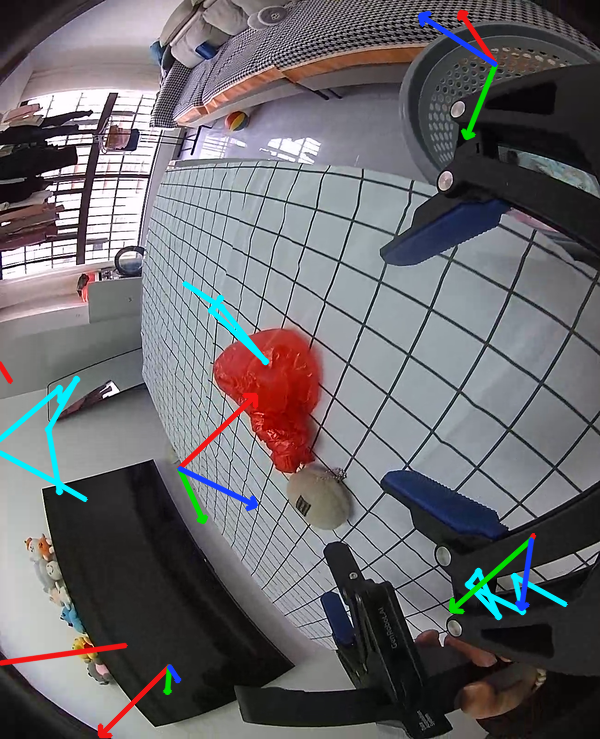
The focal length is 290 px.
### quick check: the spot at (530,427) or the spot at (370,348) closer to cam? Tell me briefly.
Looks like the spot at (530,427).

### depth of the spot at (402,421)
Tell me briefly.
The depth is 21.9 centimeters.

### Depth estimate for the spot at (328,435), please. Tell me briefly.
Close to 28.4 centimeters.

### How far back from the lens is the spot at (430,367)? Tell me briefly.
Its depth is about 19.4 centimeters.

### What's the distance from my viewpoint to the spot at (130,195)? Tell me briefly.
That's 252.1 centimeters.

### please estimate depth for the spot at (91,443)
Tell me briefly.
Depth: 143.8 centimeters.

